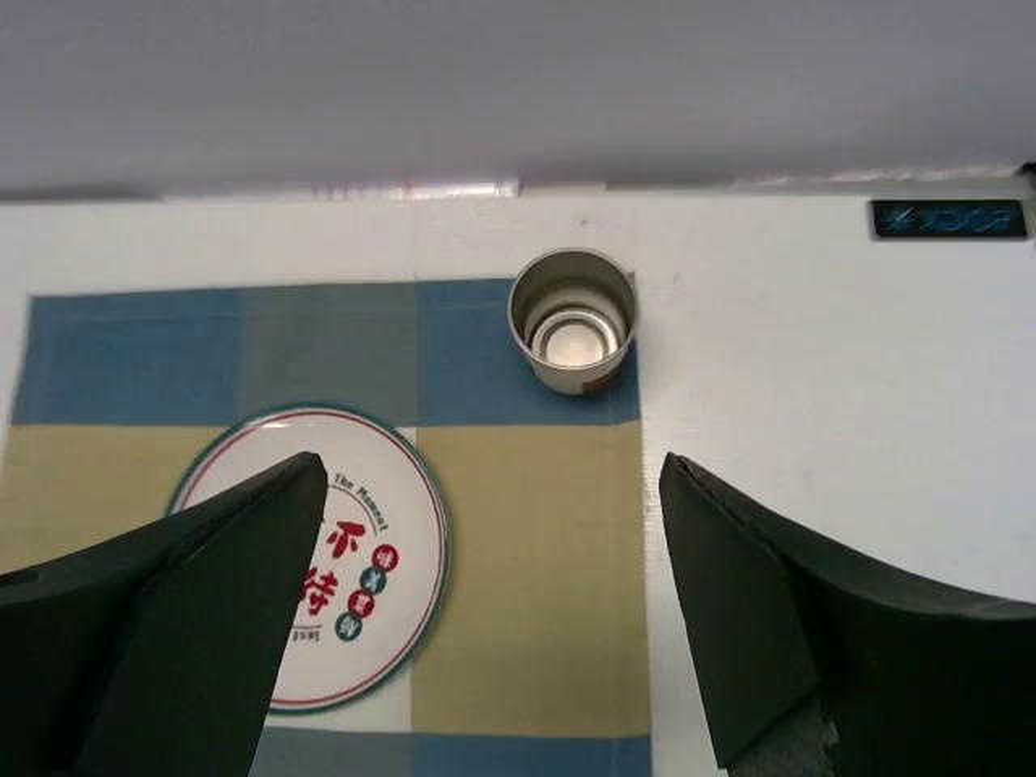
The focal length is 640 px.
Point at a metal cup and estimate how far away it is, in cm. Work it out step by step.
Position in the image: (573, 298)
Opposite edges: (573, 250), (573, 394)
Apparent size = 394 - 250 = 144 px
Physical size ~ 9.5 cm
Depth = focal length * physical size / apparent size = 640 * 9.5 / 144 = 42.2 cm
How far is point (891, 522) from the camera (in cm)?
40.4
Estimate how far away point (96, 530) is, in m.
0.447
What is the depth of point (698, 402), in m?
0.433
